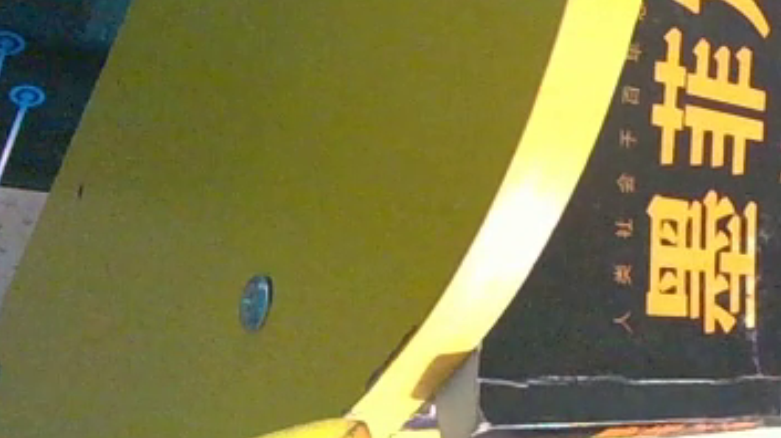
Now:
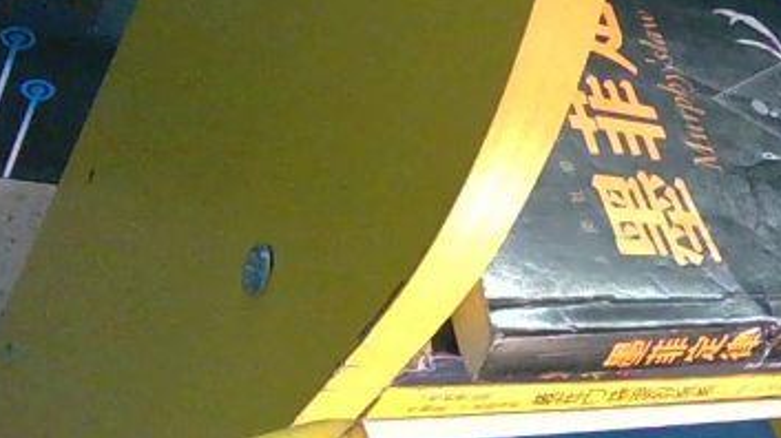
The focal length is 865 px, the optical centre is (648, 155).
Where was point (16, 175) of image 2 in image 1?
[5, 183]
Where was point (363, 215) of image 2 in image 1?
[371, 251]
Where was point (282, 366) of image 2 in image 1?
[282, 408]
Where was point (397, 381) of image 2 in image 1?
[406, 426]
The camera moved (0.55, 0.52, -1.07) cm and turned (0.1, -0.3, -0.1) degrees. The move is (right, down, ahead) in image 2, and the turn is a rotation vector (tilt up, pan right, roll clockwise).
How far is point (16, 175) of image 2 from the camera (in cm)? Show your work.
Same point in image 1: (5, 183)
Lens distortion: too large to triangulate
Estimated depth ≈ 57.2 cm
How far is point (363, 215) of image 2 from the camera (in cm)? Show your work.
Same point in image 1: (371, 251)
Lens distortion: small
Without the rotation = (371, 251) rotated by (-0.1, 0.3, 0.1) degrees = (376, 252)
Shift in y = 252 - 215 = 37 px
Pixels from centre = 252 - 155 = 97 px
Depth = (focal length × move down - pixels from centre × move ahead) / shift = (865 × 0.52 - 97 × (-1.07)) / 37 = (449.8 - (-103.79)) / 37 = 553.59 / 37 = 15.0 cm
